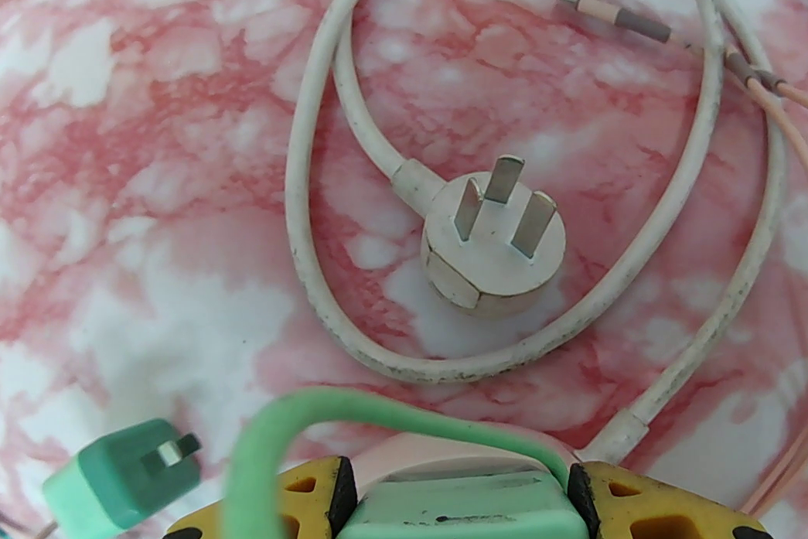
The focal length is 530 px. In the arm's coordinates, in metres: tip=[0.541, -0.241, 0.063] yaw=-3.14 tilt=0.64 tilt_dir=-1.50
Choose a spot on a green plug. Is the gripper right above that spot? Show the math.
Green plug: at (446, 534)
Where the gripper would land: (435, 469)
Error right in the picture ≈ 0.003 m
Error up in the picture ≈ 0.000 m
Picture right, in the arm's axes = (cos(yaw), sin(yaw)) = (cos(-3.14), sin(-3.14)) = (-1.000, -0.002)
Picture up, in the arm's axes = (-sin(yaw), cos(yaw)) = (0.002, -1.000)
Move = error right × picture right + error up × picture up = 0.003 × (-1.000, -0.002) + 0.000 × (0.002, -1.000) = (-0.003, 0.000) m
New position = tip + move = (0.541, -0.241) + (-0.003, 0.000) = (0.538, -0.241) m
Length of the move = √((-0.003)² + 0.000²) = 0.003 m
Lined up (within 0.02 m)? 0.003 < 0.02, so yes
